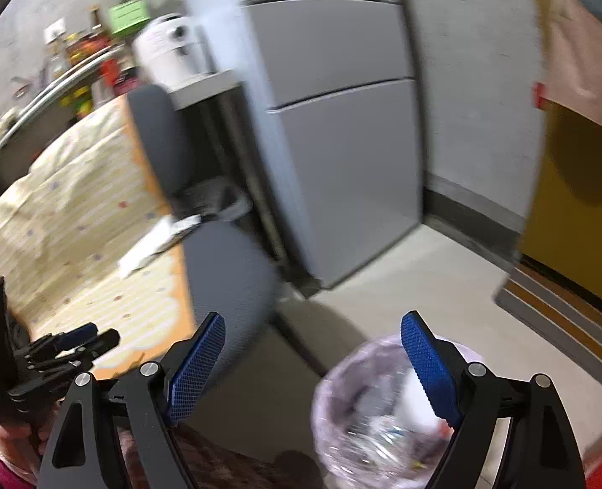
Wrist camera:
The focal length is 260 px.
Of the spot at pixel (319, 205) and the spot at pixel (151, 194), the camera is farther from the spot at pixel (319, 205).
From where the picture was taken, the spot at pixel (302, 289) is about 93 centimetres away.
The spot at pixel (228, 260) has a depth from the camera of 38 centimetres.
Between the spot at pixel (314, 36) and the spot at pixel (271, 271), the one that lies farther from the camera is the spot at pixel (314, 36).
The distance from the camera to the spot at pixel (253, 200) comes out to 80 centimetres.
